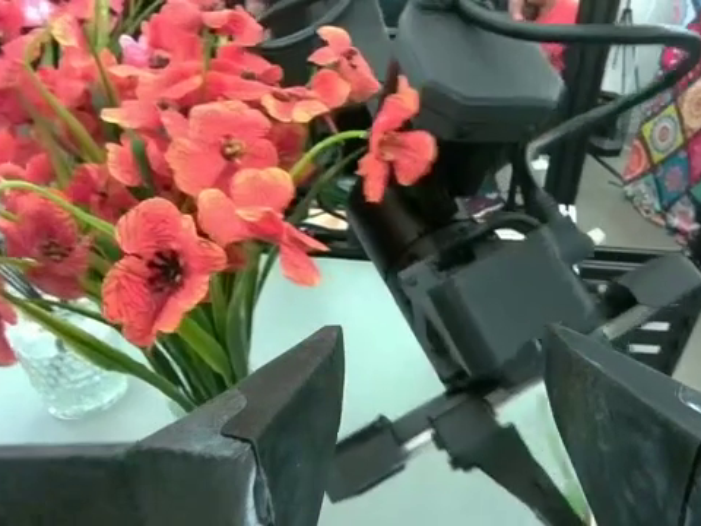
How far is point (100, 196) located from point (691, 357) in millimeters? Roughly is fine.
2239
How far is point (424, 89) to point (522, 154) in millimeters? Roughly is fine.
49
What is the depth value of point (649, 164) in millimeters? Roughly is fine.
3166
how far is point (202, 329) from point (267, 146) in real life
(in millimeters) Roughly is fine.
76
